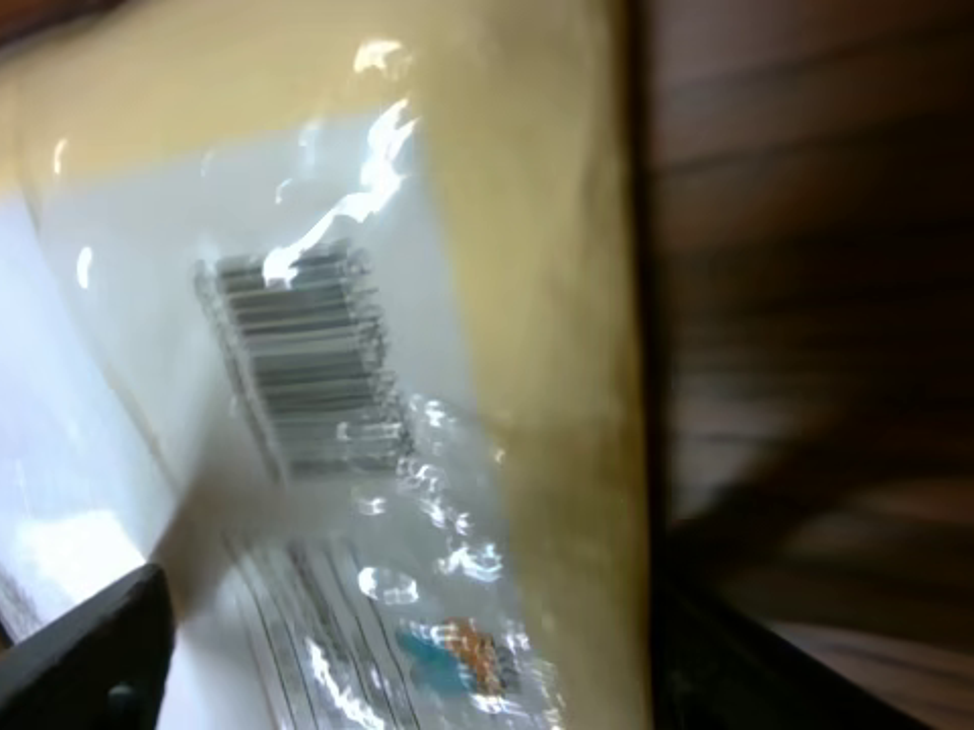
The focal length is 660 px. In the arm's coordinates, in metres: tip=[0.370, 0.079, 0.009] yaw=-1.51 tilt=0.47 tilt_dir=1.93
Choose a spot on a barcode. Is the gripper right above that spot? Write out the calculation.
Barcode: pixel (301, 366)
Going straight down, the gripper lands at: (404, 603)
Gap right in the image ≈ -0.014 m
Gap up in the image ≈ 0.038 m
Image right, in the arm's axes = (cos(yaw), sin(yaw)) = (cos(-1.51), sin(-1.51)) = (0.061, -0.998)
Image up, in the arm's axes = (-sin(yaw), cos(yaw)) = (0.998, 0.061)
Move = gap right × image right + gap up × image up = -0.014 × (0.061, -0.998) + 0.038 × (0.998, 0.061) = (0.037, 0.016) m
Target = tip + move = (0.370, 0.079) + (0.037, 0.016) = (0.407, 0.095) m
Length of the move = √(0.037² + 0.016²) = 0.040 m
Lined up (within 0.02 m)? 0.040 ≥ 0.02, so no
